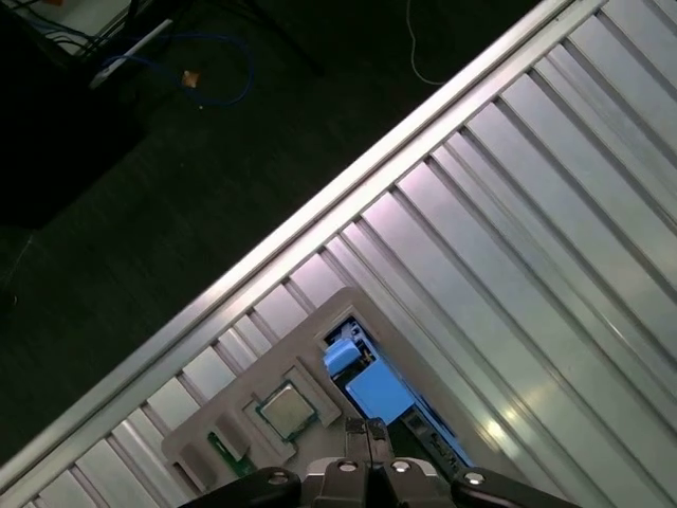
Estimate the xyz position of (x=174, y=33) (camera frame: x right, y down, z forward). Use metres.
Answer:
(-0.476, -0.650, 1.196)

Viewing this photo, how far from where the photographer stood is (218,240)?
1155 mm

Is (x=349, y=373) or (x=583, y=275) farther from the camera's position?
(x=583, y=275)

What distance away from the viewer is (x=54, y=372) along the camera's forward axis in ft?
3.76

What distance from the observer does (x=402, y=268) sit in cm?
35.4

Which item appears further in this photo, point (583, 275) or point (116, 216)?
point (116, 216)

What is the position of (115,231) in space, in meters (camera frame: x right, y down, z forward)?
(-0.624, -0.077, 1.164)

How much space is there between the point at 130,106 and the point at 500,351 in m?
1.22

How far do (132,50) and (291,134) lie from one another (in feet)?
1.40

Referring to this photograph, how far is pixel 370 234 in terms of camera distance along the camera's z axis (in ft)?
1.17

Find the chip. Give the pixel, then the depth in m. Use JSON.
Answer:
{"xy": [284, 410], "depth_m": 0.327}

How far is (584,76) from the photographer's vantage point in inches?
14.05

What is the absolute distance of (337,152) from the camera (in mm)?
1162

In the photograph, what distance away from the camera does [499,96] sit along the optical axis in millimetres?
359

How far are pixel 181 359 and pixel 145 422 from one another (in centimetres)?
6.0

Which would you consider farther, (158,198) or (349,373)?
(158,198)

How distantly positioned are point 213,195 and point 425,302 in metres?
0.94

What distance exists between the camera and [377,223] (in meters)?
0.35
